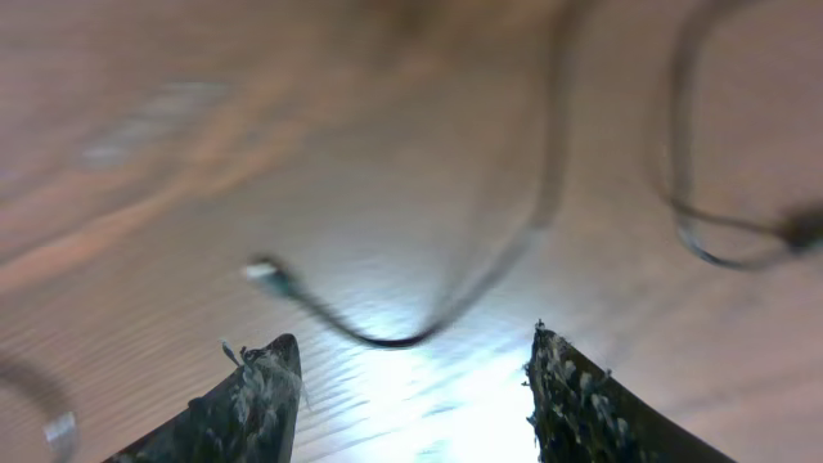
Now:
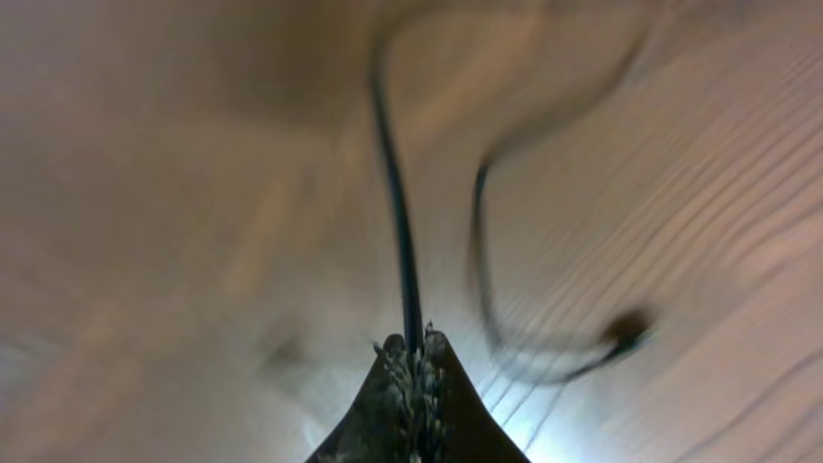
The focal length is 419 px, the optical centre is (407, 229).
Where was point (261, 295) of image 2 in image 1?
[424, 78]
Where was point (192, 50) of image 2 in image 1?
out of view
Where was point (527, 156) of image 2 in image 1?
out of view
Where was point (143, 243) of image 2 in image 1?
out of view
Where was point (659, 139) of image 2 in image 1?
out of view
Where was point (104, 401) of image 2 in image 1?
[241, 158]
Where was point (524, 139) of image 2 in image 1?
out of view
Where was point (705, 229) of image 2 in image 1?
out of view
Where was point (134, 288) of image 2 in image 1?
[292, 41]
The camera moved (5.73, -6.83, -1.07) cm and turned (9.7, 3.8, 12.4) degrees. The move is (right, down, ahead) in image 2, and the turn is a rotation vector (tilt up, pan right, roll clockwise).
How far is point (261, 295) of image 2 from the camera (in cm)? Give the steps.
Same point in image 1: (424, 78)
Lens distortion: small
Without the rotation = (424, 78) rotated by (-9.7, -3.8, -12.4) degrees = (372, 156)
Parallax in y = 156 - 295 = -139 px
Pixels from centre = 156 - 229 = -73 px
Depth = (focal length × move down - pixels from centre × move ahead) / parallax = (419 × (-6.83) - (-73) × (-1.07)) / (-139) = (-2861.77 - 78.11) / (-139) = -2939.88 / (-139) = 21.2 cm
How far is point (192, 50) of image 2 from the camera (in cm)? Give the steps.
Same point in image 1: out of view, so can't triangulate
Depth by eye ≈ 20.4 cm
